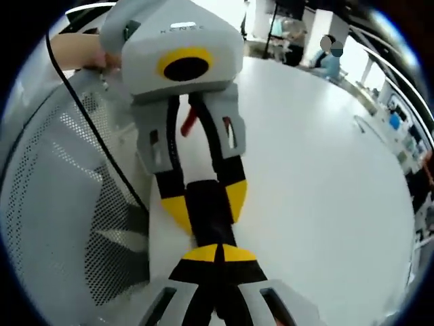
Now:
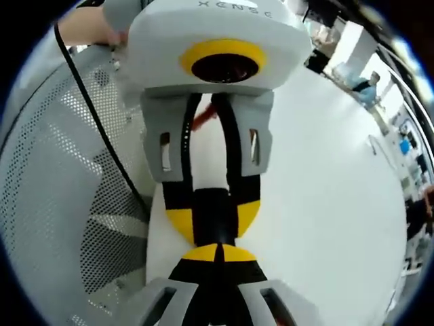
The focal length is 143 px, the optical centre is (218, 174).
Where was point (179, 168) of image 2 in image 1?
[168, 159]
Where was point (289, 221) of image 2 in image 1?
[281, 201]
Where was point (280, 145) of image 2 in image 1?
[262, 134]
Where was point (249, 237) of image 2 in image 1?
[245, 223]
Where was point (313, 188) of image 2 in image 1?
[301, 168]
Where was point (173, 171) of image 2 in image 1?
[164, 163]
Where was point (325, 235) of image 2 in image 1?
[322, 211]
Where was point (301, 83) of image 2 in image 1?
[278, 78]
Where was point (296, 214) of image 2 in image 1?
[288, 194]
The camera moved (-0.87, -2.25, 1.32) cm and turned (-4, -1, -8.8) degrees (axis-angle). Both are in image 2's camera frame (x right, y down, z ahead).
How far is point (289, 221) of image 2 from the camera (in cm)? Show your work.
In image 1: (281, 201)
Lens distortion: too large to triangulate
Depth by eye: about 15.0 cm
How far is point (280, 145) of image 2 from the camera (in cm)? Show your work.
In image 1: (262, 134)
Lens distortion: too large to triangulate
Depth by eye: about 19.4 cm
